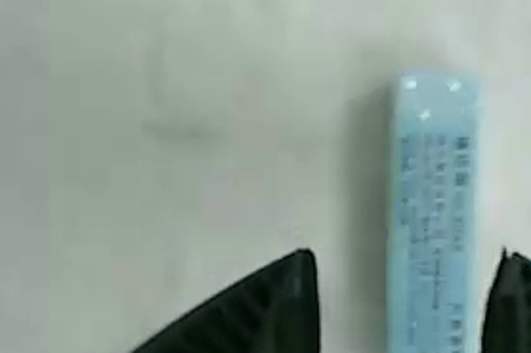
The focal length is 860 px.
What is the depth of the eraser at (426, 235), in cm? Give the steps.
True size ≈ 1.6 cm
Opposite edges: (388, 235), (474, 237)
Size in the image = √((474 - 388)² + (237 - 235)²) = 86 px
Distance from the camera = focal length · true size / size in the image = 860 · 1.6 / 86 = 16.0 cm
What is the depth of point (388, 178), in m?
0.172
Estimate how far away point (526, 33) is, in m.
0.172
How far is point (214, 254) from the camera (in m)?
0.173
